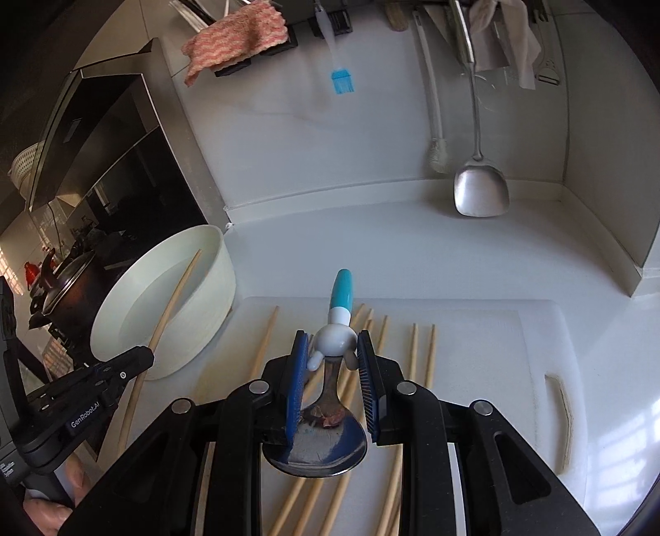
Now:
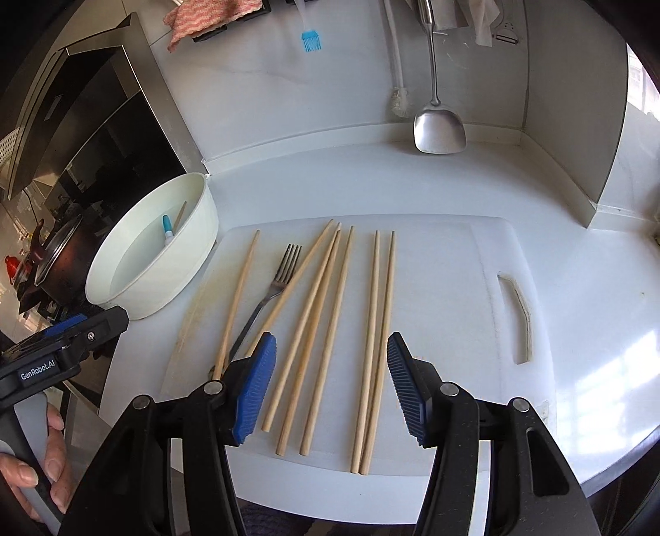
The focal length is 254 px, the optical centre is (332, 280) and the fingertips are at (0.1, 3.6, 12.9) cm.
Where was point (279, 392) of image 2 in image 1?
[287, 508]
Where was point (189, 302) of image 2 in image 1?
[198, 377]
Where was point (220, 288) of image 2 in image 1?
[231, 371]
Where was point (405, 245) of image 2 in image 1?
[445, 342]
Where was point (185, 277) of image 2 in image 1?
[200, 339]
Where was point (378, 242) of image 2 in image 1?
[415, 338]
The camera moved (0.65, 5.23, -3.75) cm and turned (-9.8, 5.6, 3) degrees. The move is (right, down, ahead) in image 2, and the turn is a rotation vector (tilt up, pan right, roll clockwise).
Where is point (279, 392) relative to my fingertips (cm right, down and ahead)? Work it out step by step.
Same point in image 1: (287, 508)
Lens distortion: too large to triangulate
Estimated depth ~ 19.6 cm
Right of the camera ~ -4.4 cm
Down from the camera ~ 9.4 cm
From the fingertips = (right, down, depth) - fingertips = (-4.4, 9.4, 19.6) - (0.1, 3.6, 12.9) = (-4.5, 5.8, 6.7) cm
Between the fingers? no
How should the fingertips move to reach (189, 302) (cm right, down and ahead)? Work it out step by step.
Same point in image 1: (198, 377)
Lens distortion: too large to triangulate
Estimated depth ~ 29.6 cm
Right of the camera ~ -18.8 cm
Down from the camera ~ 2.9 cm
From the fingertips = (right, down, depth) - fingertips = (-18.8, 2.9, 29.6) - (0.1, 3.6, 12.9) = (-18.9, -0.7, 16.7) cm
Between the fingers? no
